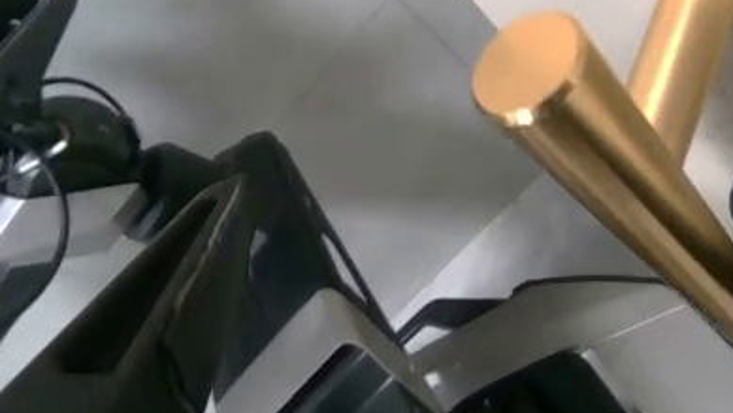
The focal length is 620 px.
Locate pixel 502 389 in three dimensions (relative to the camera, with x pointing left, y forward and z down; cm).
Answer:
(-16.2, 72.5, 21.9)

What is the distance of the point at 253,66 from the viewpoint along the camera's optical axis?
0.669 meters

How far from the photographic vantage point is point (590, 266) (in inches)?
31.38

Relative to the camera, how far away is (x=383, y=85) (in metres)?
0.717

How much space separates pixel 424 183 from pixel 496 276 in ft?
0.625

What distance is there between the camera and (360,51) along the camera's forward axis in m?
0.681

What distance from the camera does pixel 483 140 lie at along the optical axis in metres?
0.819

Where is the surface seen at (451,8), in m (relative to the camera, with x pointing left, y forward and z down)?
(-0.094, 0.673, -0.217)

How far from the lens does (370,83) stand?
71.3cm

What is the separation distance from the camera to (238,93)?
0.685 m

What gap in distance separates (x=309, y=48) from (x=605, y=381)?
20.38 inches

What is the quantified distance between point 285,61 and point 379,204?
0.256 m

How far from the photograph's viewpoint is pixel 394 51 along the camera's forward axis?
691 mm

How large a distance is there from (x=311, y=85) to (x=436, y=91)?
5.95 inches
